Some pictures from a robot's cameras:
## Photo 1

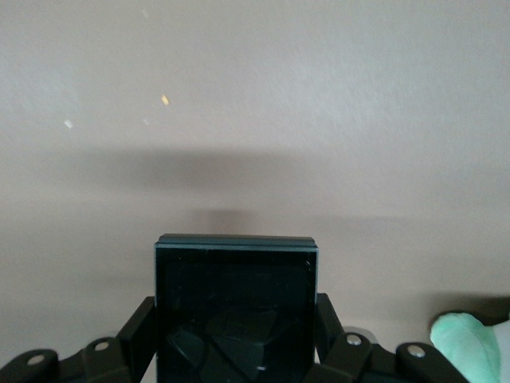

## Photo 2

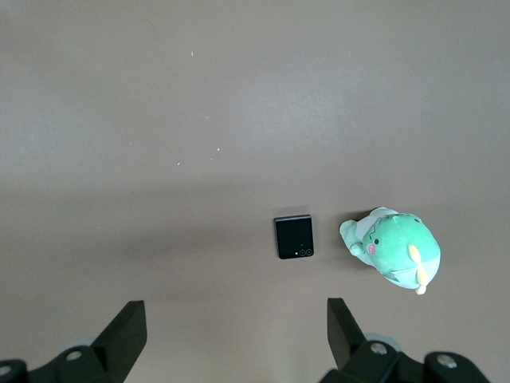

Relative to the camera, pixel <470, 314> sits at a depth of six hundred forty-nine millimetres.
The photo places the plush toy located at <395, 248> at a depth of four hundred forty millimetres.
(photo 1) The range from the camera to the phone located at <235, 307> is one hundred thirty-three millimetres.
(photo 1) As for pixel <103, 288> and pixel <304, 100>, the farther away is pixel <103, 288>.
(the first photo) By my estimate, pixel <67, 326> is two hundred eighty-two millimetres from the camera.
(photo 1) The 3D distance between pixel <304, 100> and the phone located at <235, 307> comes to one hundred sixty millimetres.
